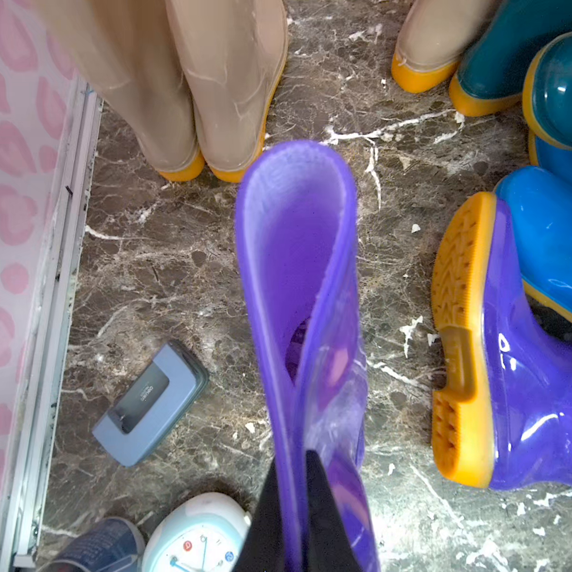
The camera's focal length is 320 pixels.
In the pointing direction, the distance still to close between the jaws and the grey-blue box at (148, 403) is 16.2 cm.
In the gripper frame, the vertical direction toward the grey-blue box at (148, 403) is down.
